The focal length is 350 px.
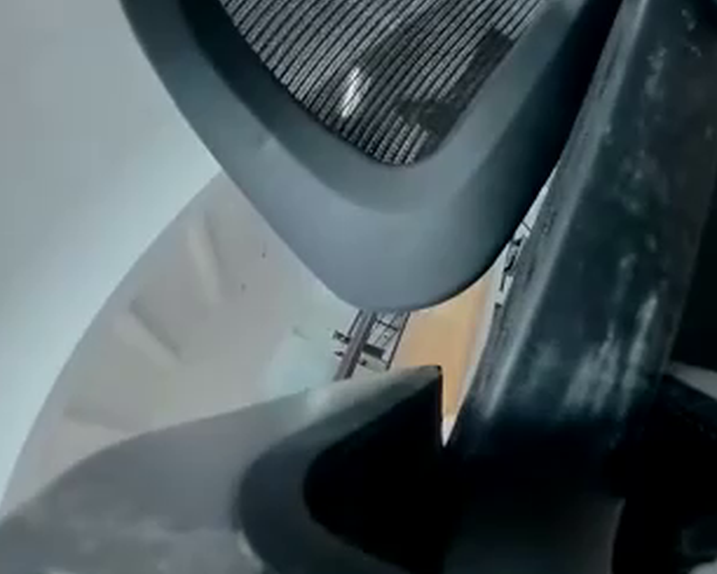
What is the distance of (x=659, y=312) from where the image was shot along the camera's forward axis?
7.3 cm

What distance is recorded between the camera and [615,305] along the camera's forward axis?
0.08 meters

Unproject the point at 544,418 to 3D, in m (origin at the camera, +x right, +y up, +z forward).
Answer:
(0.045, -0.037, 0.085)

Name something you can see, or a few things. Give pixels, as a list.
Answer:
- headrest [376, 26]

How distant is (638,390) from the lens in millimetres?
77

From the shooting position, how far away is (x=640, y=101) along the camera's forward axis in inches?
2.60

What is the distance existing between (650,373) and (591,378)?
0.02 metres

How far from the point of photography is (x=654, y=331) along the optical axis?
0.07 meters

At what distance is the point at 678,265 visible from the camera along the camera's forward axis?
70mm

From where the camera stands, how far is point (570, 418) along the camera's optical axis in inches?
3.29

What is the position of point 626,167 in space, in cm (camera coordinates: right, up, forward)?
(6.9, 2.9, 7.1)

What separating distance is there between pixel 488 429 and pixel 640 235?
0.218 ft

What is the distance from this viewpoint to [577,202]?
77 millimetres
